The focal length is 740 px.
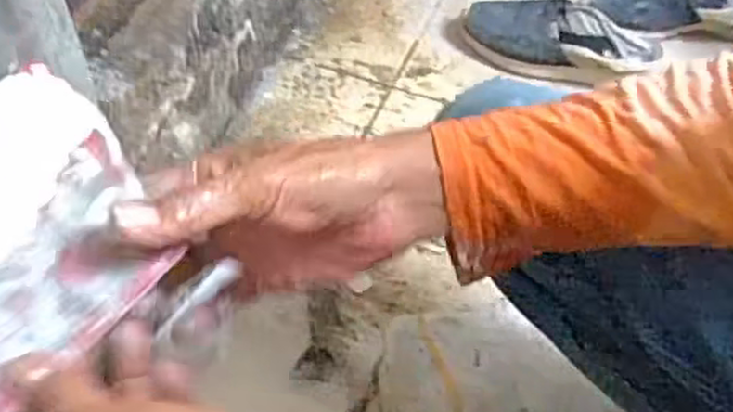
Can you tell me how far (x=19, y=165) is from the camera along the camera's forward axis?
0.349 m

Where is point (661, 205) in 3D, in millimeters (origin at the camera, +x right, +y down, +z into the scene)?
(148, 0, 388)

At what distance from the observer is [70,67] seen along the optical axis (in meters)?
0.586

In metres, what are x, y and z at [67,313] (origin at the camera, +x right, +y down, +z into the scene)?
(-0.136, 0.049, 0.330)

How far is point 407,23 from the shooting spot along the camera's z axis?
3.452ft

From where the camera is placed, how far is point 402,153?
37.7 cm

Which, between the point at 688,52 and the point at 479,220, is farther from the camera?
the point at 688,52

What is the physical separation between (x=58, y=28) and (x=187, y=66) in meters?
0.218

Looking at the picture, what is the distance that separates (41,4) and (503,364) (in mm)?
518

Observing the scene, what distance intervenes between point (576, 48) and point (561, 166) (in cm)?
61.6

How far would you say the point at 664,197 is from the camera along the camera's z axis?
38.6 centimetres

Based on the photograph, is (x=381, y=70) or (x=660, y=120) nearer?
(x=660, y=120)

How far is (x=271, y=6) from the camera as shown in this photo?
3.034 ft

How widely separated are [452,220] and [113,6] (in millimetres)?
563

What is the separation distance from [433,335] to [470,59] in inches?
15.57

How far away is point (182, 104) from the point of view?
2.574 feet

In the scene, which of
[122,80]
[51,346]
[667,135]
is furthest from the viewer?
[122,80]

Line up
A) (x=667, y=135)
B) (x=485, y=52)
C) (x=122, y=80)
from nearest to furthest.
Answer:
(x=667, y=135)
(x=122, y=80)
(x=485, y=52)

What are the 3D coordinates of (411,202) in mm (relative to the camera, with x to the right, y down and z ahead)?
(22, -2, 379)

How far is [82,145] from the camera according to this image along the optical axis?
1.191ft

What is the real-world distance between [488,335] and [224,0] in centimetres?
45.4

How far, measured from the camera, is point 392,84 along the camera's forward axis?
98.1cm

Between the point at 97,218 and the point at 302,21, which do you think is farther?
the point at 302,21
